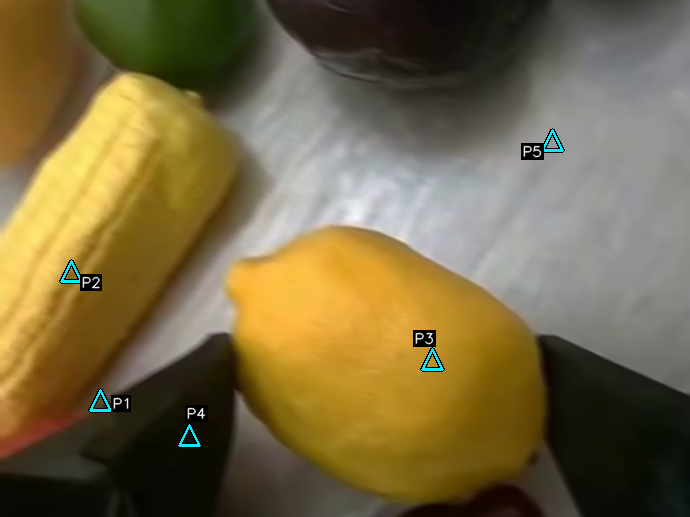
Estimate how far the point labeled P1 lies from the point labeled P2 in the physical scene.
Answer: 5.0 centimetres
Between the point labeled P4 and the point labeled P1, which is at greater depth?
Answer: The point labeled P1
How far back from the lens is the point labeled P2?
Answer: 12.0 centimetres
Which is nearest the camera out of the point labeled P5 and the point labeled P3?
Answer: The point labeled P3
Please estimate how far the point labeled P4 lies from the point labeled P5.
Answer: 11.5 centimetres
